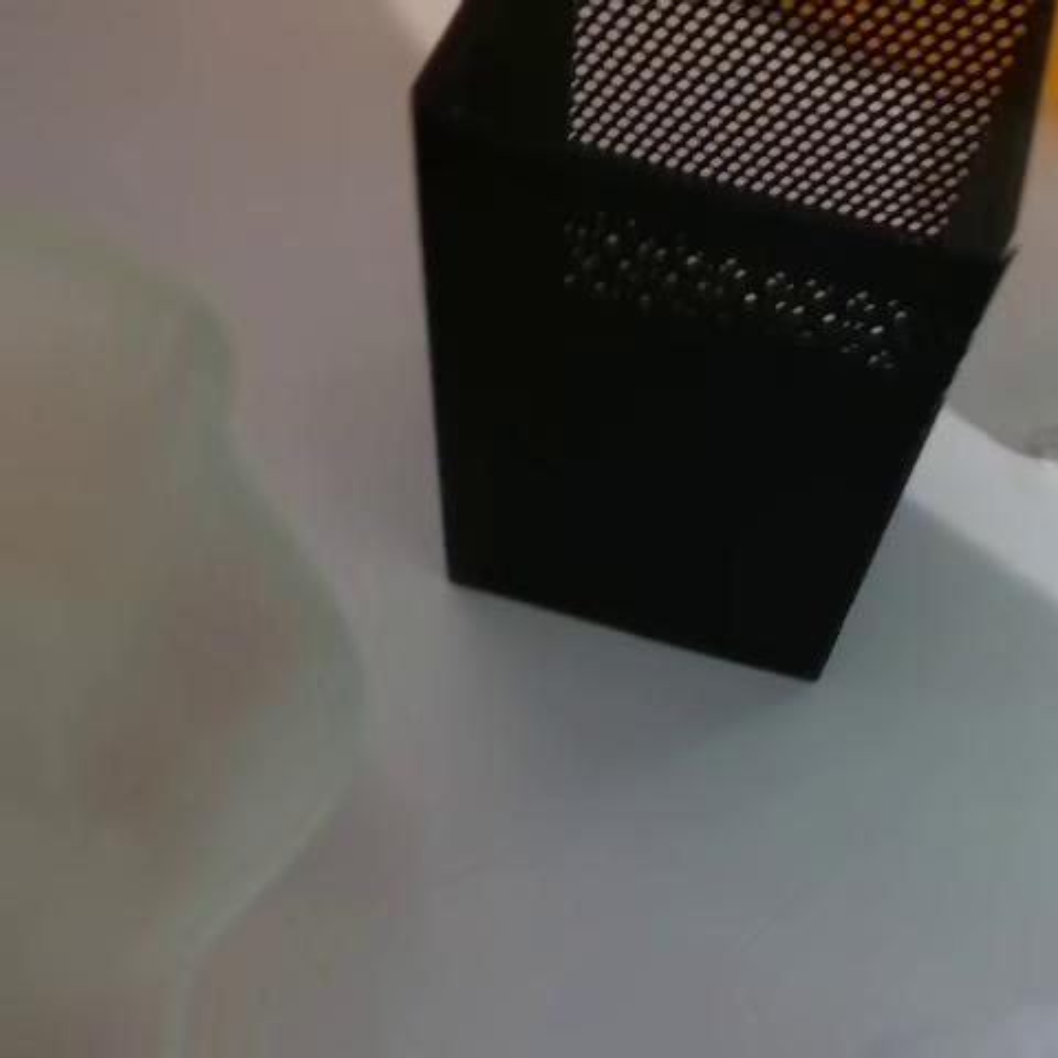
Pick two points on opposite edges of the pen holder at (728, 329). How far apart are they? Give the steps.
Actual size ≈ 7.5 cm
Edges: (430, 340), (970, 340)
Apparent size = 970 - 430 = 540 px
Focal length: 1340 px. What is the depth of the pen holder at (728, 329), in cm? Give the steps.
Depth = focal length · actual size / apparent size = 1340 · 7.5 / 540 = 18.6 cm
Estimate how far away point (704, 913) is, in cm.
22.1
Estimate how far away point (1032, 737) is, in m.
0.24
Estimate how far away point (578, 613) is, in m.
0.24
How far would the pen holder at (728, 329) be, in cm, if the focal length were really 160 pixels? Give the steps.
Depth = focal length · actual size / apparent size = 160 · 7.5 / 540 = 2.2 cm
